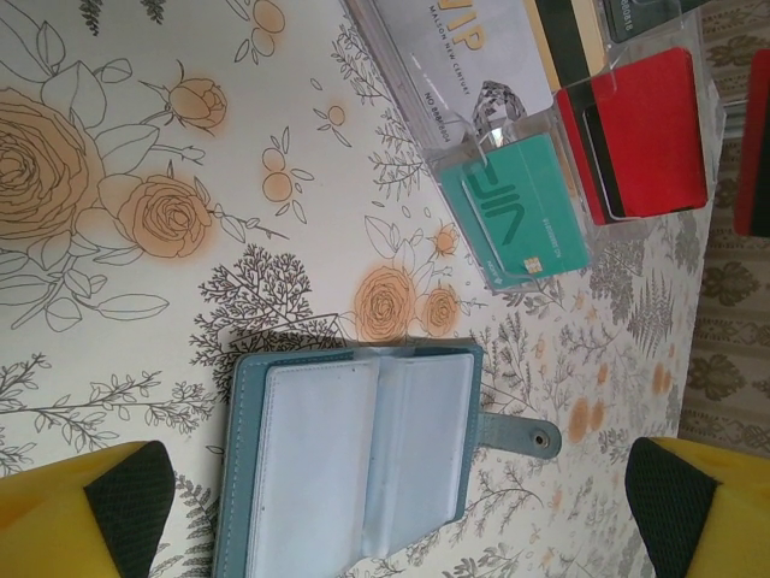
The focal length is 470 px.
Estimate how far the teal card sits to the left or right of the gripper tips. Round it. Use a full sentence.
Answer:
Measured left/right from the fingertips, the teal card sits 0.06 metres to the right.
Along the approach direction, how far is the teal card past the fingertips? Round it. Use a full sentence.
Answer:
The along-axis distance from the fingertips to the teal card works out to 0.17 metres.
